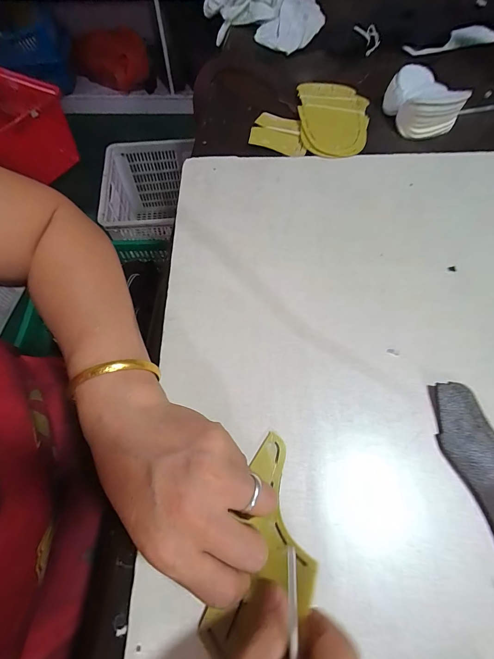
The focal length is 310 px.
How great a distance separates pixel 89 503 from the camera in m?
0.29

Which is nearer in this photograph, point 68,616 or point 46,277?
point 46,277

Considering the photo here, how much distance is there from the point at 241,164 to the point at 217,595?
0.45 meters

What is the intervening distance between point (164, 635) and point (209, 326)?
0.23m

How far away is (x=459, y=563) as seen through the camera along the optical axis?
218mm

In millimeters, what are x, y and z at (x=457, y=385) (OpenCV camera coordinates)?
(186, 49, 272)

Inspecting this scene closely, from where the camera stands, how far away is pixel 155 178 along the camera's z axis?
1329 mm

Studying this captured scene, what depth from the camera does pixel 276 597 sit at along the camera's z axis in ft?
0.60

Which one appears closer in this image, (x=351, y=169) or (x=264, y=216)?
(x=264, y=216)

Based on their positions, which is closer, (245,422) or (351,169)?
(245,422)

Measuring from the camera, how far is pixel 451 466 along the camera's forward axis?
247 millimetres

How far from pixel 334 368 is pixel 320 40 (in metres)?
0.73

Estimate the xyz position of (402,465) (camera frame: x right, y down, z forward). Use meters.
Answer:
(0.125, 0.109, 0.248)

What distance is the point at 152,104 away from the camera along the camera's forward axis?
182.1cm

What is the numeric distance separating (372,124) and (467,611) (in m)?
0.58

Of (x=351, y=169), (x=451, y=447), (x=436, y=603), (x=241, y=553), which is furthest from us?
(x=351, y=169)

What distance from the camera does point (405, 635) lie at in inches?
7.90

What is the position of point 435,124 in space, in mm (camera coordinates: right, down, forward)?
(273, -297, 446)

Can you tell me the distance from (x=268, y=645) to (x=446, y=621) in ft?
0.44

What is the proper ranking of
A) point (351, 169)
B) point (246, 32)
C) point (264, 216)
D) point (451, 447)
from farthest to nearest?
1. point (246, 32)
2. point (351, 169)
3. point (264, 216)
4. point (451, 447)

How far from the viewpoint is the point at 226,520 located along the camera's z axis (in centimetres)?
16.9

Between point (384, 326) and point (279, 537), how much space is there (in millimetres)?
210

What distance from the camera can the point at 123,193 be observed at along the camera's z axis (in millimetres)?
1344
